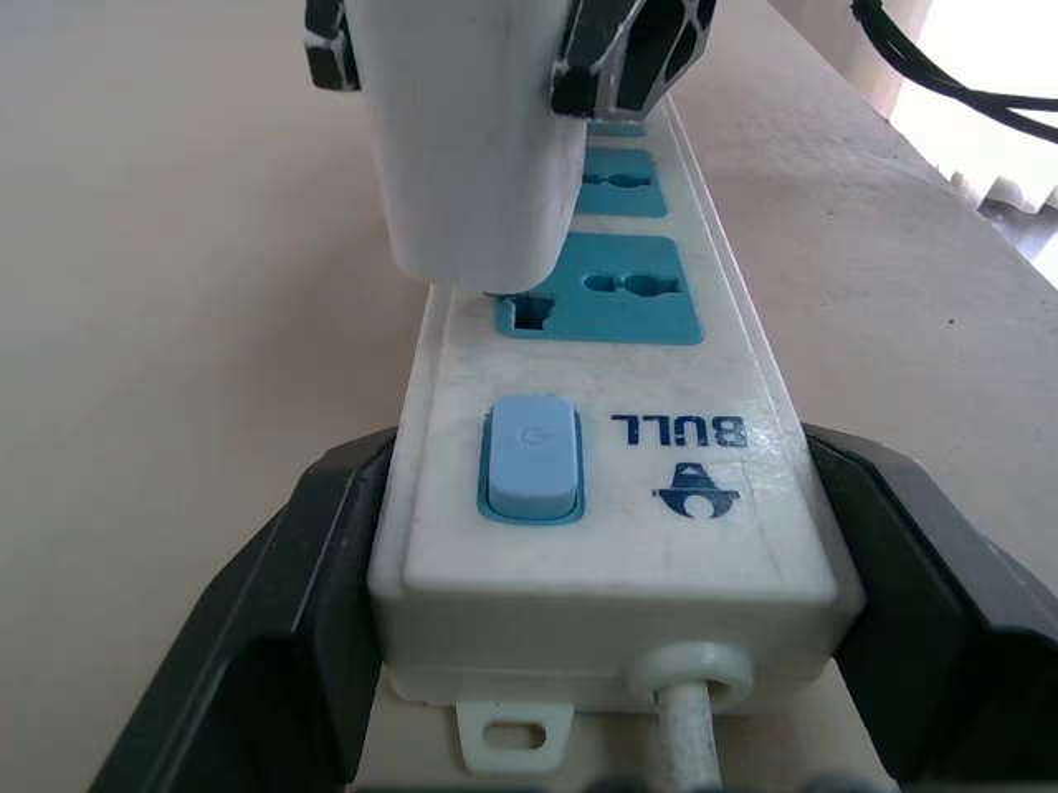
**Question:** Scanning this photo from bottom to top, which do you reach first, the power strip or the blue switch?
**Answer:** The power strip.

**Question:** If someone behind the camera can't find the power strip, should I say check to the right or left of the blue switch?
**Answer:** Right.

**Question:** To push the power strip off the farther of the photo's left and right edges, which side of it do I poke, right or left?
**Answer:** Right.

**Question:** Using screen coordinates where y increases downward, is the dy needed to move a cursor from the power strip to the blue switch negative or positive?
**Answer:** Negative.

